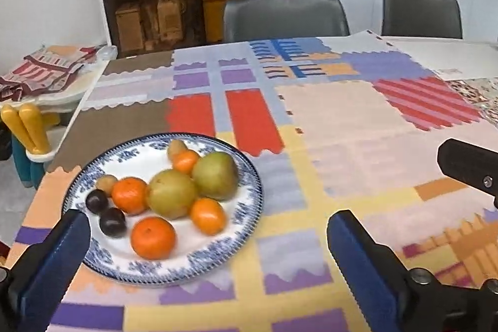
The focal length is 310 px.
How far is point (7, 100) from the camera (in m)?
1.14
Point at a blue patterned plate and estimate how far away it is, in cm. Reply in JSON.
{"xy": [196, 253], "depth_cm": 25.2}
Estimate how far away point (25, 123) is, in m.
1.11
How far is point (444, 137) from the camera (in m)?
0.36
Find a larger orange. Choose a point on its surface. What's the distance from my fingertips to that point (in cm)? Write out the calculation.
Where the fingertips would meet: pixel (208, 207), depth ≈ 13.1 cm
Larger orange: pixel (152, 239), depth ≈ 24.4 cm
Ahead = object depth − fingertip depth = 24.4 − 13.1 = 11.3 cm
Right of the fingertips ≈ -4.7 cm
Down from the fingertips ≈ 6.0 cm
Total distance = √(ahead² + right² + down²) = √(11.3² + (-4.7)² + 6.0²) = 13.6 cm
